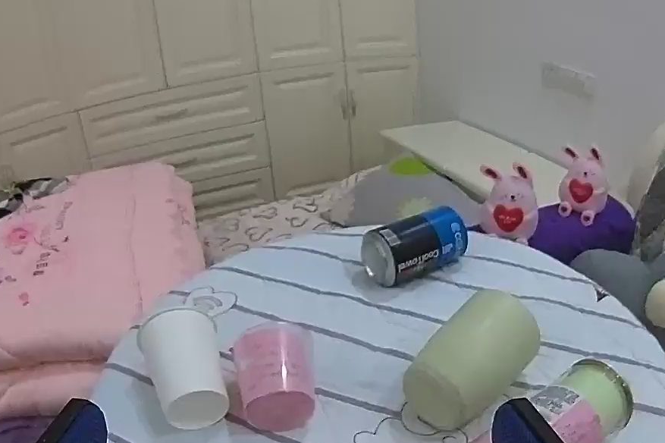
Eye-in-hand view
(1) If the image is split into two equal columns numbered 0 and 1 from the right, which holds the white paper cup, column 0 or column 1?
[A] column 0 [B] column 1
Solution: [B] column 1
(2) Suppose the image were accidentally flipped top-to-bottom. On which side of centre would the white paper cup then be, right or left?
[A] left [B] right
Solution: [A] left
